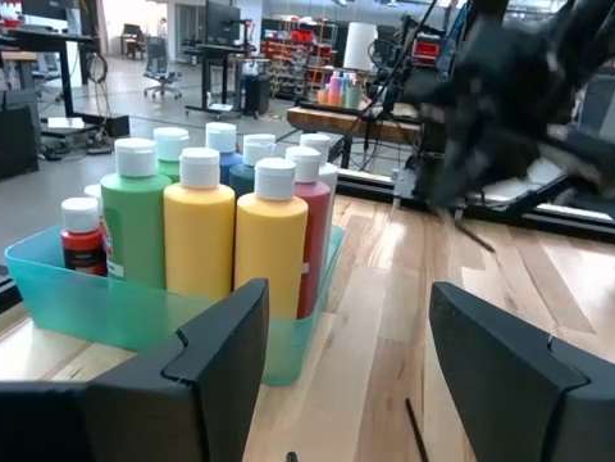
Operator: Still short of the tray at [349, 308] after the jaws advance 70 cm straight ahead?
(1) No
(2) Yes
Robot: (1) No
